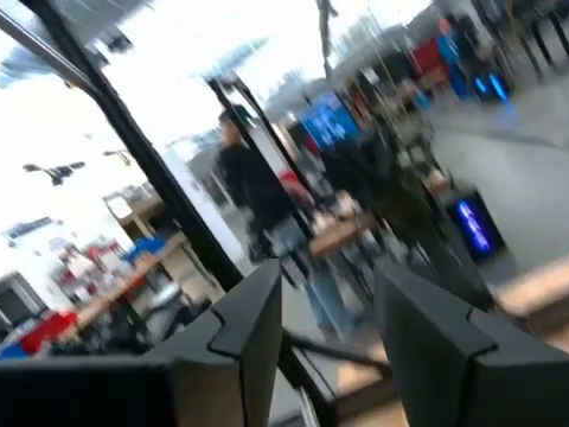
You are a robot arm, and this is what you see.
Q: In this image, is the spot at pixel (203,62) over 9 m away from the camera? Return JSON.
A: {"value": false}
